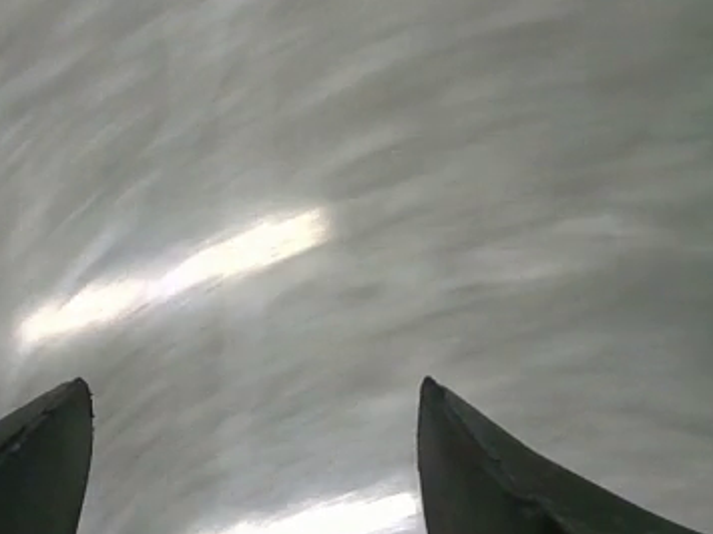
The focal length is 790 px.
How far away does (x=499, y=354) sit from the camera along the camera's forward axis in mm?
315

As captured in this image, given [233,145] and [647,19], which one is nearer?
[647,19]

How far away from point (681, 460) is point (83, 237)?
0.26 metres

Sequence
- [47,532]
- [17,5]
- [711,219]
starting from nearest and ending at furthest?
[47,532], [711,219], [17,5]

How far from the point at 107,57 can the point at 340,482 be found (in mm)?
210

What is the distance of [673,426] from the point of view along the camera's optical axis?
30.4 centimetres

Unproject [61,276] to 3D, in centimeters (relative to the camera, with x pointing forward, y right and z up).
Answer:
(35.0, -13.5, -0.4)

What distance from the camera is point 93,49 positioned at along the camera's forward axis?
1.122 feet

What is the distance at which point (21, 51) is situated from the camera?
0.35 m

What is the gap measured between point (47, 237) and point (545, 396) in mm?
227

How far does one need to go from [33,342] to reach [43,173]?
78 millimetres

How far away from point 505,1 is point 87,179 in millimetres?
189

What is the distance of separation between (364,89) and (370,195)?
4.2cm

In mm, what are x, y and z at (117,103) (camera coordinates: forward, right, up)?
(341, -105, 72)

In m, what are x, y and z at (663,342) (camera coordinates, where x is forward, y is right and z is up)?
(0.304, 0.114, -0.028)

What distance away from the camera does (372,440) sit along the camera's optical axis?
0.33 m

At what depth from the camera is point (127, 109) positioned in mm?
340

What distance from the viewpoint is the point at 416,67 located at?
31.7cm

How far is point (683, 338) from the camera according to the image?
0.993 ft

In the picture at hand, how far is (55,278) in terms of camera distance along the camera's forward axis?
1.150ft

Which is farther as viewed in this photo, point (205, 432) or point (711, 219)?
point (205, 432)

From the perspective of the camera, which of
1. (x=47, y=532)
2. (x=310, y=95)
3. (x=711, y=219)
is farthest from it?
(x=310, y=95)

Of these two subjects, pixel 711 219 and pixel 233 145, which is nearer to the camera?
pixel 711 219
